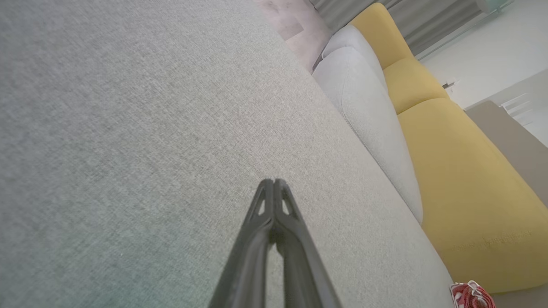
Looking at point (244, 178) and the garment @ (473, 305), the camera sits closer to point (244, 178).
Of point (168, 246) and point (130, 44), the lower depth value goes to point (168, 246).
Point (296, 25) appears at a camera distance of 2049 mm.
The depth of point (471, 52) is 2239 mm.
